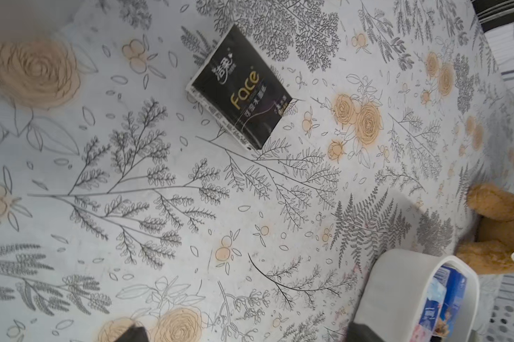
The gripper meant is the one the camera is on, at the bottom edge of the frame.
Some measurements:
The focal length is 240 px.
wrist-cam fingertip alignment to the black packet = 0.4 cm left, 7.9 cm up
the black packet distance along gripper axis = 11.0 cm
